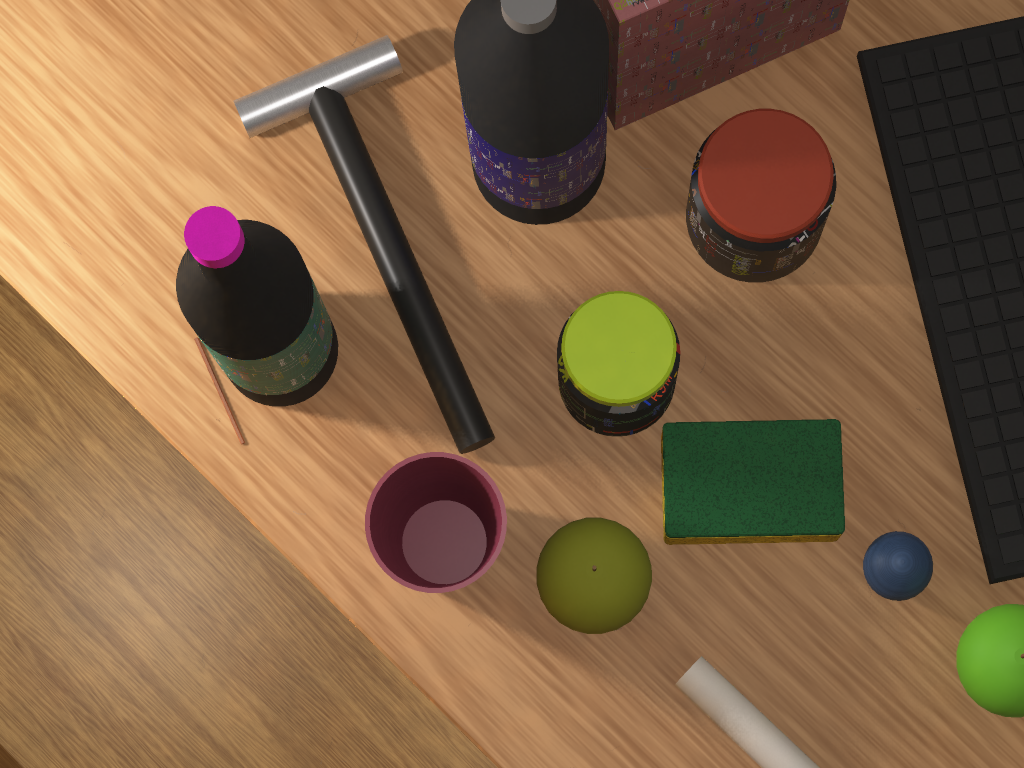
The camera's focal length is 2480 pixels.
For the bottle located at [534, 103] versus the hammer located at [375, 215], the deeper object is the hammer.
The Euclidean distance from the jar located at [617, 363] to the hammer located at [375, 215] measures 0.21 meters.
In camera coordinates, the jar located at [617, 363] has a depth of 1.50 meters.
Measured from the camera, the point at [932, 682] is 1.56 meters away.
The sponge located at [752, 482] lies at roughly 1.55 meters from the camera.
From the sponge located at [752, 482] to the bottle located at [534, 103] it is 0.30 meters.
As far as I can tell, the point at [717, 214] is 1.51 meters from the camera.
When the point at [941, 334] and the point at [299, 588] are compared by distance to the camera, the closer is the point at [941, 334].
